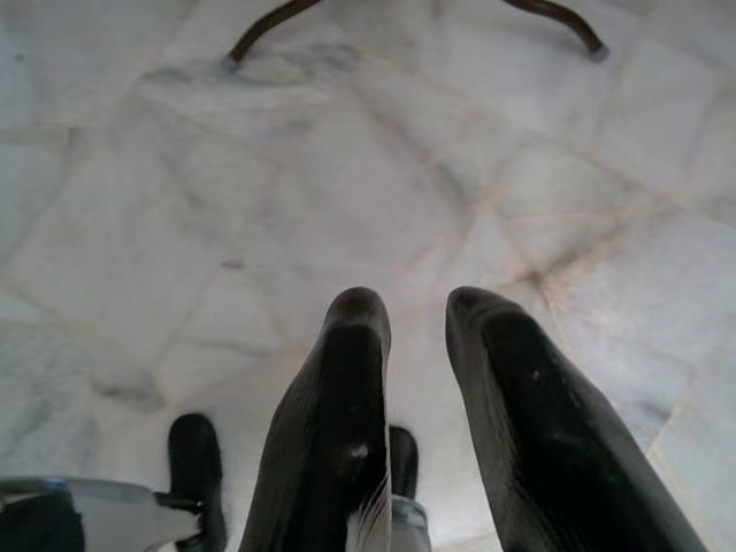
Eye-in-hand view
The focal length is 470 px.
Prompt: Which is closer to the camera if you compare point [313, 282] and point [236, 68]? Use a full sentence.
Response: Between point [313, 282] and point [236, 68], the one more in the foreground is point [313, 282].

Prompt: Which is closer to the camera if you compare point [679, 76] and point [69, 353]? Use a full sentence.
Response: Between point [679, 76] and point [69, 353], the one more in the foreground is point [69, 353].

Prompt: Which is closer to the camera if you compare point [197, 510] and point [388, 66]? Use a full sentence.
Response: Between point [197, 510] and point [388, 66], the one more in the foreground is point [197, 510].

Prompt: Please compute the straight-line distance between point [403, 17] and point [197, 510]. I need it in m. Use a full sentence.
Response: The distance separating point [403, 17] and point [197, 510] is roughly 0.850 m.

Prompt: I'd like the distance from the camera to point [403, 17]. I need it in m. Use a full sentence.
Response: Along the camera's viewing axis, point [403, 17] is 0.843 m out.

Prompt: In three-dimensional space, how far apart are point [679, 76] and point [236, 68] (m)? Use a full sentence.
Response: Point [236, 68] lies at a distance from point [679, 76] of about 0.783 m.

Prompt: How much is the distance from point [313, 282] to point [388, 66] (m)? Use a full sentence.
Response: The Euclidean distance from point [313, 282] to point [388, 66] measures 0.413 m.

